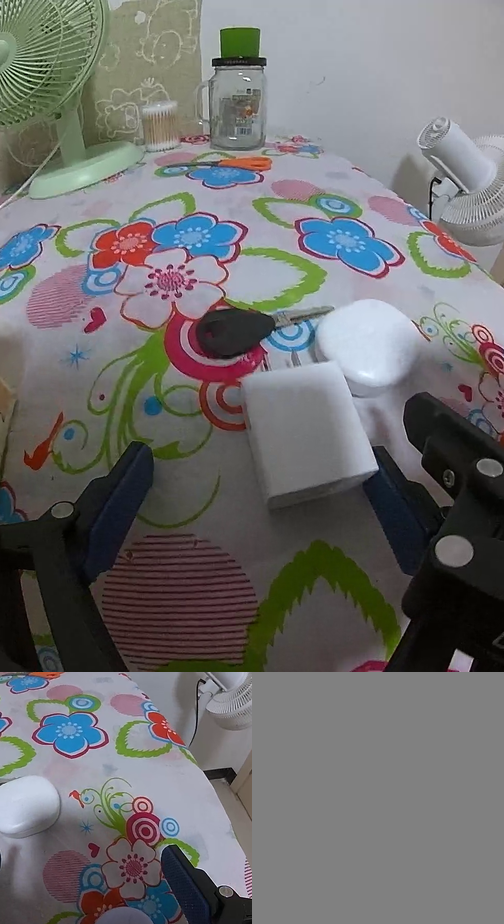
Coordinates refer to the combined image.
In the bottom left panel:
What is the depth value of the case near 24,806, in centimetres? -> 13.4 cm
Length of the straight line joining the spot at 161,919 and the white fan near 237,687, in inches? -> 23.2 in
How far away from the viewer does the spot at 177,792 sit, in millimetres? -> 186 mm
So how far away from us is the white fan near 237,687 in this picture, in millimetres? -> 470 mm
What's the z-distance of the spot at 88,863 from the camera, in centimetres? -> 13.7 cm
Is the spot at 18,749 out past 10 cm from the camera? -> yes
